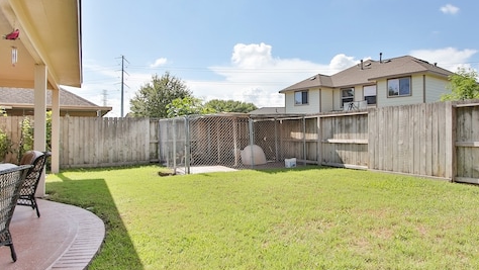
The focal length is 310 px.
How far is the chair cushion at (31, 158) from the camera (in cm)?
443.2
